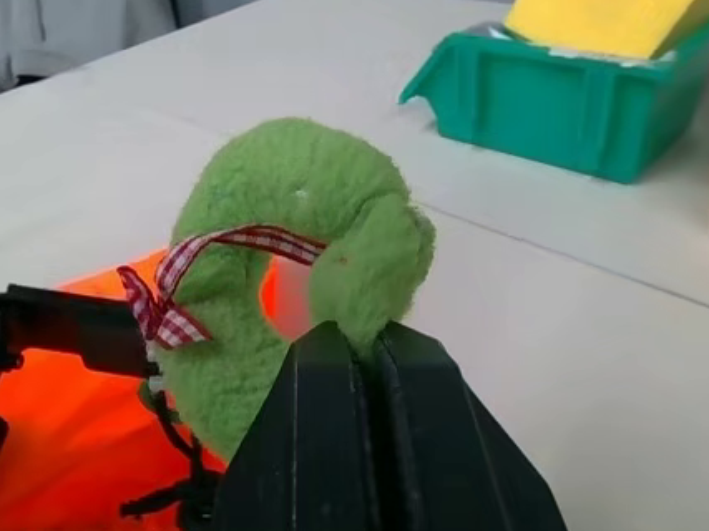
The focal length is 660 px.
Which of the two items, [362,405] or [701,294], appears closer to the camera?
[362,405]

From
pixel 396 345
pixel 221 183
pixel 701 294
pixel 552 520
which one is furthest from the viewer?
pixel 701 294

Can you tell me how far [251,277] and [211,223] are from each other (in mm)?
12

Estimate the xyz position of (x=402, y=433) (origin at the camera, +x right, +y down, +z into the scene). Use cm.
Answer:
(0.5, 1.7, 6.8)

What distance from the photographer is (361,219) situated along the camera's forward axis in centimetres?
10.0

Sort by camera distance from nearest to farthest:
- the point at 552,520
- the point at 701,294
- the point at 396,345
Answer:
the point at 552,520
the point at 396,345
the point at 701,294

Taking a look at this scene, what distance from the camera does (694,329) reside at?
11.74 inches

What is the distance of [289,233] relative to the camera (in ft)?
0.35

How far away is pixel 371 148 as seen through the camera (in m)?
0.11

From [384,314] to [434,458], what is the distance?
0.100 ft

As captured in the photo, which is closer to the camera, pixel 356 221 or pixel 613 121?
pixel 356 221

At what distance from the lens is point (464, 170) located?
1.423 feet

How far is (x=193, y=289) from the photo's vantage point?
10.7cm

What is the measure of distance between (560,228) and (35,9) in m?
1.13

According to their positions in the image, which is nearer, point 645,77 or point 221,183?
point 221,183

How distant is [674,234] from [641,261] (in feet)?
0.10

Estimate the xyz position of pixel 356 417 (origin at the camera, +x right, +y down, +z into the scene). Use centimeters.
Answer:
(0.0, 1.6, 6.7)

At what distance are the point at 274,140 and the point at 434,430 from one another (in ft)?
0.20

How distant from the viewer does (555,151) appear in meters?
0.43

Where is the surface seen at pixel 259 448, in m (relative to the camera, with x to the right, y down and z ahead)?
(-0.010, 0.019, 0.066)

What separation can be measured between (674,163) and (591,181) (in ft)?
0.17

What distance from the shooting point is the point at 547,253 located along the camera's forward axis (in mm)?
352

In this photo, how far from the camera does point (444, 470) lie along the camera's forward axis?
6.4 cm
